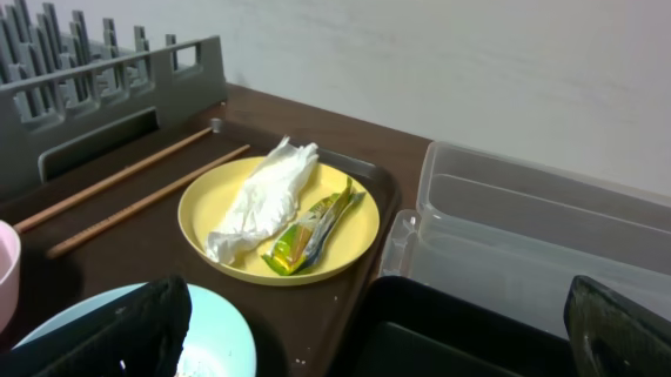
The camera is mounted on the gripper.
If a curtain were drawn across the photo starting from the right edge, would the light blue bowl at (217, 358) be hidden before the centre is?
No.
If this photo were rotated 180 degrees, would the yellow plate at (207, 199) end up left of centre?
No.
